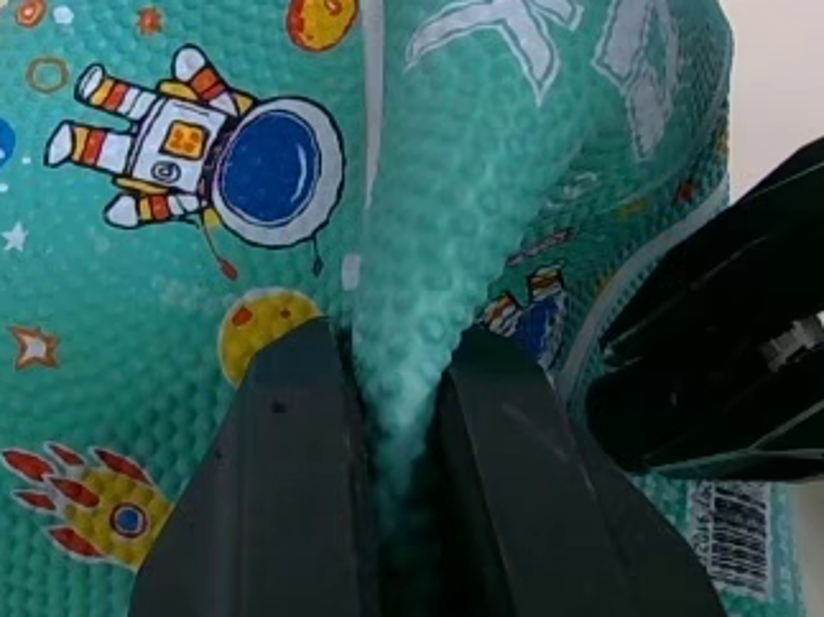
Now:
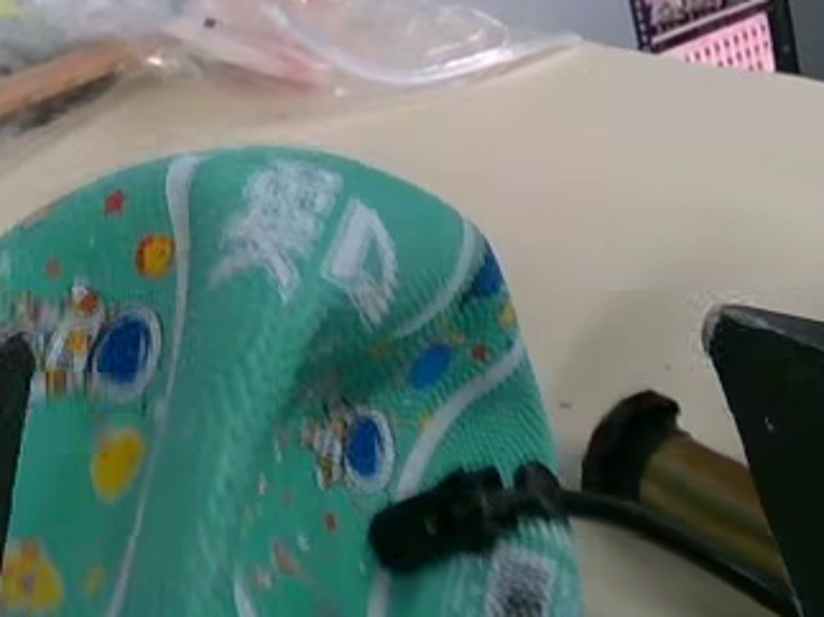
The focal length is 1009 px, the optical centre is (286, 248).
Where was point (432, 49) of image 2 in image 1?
out of view
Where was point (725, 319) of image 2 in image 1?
on the gripper
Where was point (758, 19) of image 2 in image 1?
out of view
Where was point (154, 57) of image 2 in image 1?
out of view
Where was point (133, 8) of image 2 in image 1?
out of view
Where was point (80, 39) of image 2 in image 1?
out of view
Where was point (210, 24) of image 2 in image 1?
out of view
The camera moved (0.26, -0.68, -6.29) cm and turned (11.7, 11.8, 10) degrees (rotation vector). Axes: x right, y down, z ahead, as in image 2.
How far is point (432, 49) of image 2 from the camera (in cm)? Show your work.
Match in image 1: out of view, so can't triangulate
Depth: about 65.6 cm
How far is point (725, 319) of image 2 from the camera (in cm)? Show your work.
Match in image 1: it moves with the camera, so can't triangulate
Depth: about 10.1 cm
